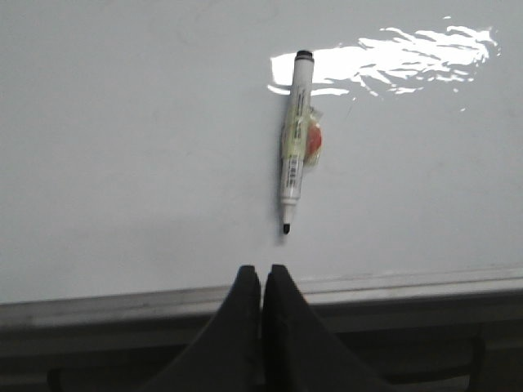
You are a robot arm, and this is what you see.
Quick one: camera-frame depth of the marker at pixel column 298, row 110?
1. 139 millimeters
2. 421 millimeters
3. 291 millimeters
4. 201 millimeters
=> 3. 291 millimeters
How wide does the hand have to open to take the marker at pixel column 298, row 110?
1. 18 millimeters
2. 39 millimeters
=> 1. 18 millimeters
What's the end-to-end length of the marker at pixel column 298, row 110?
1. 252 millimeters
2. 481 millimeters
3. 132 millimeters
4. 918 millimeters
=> 3. 132 millimeters
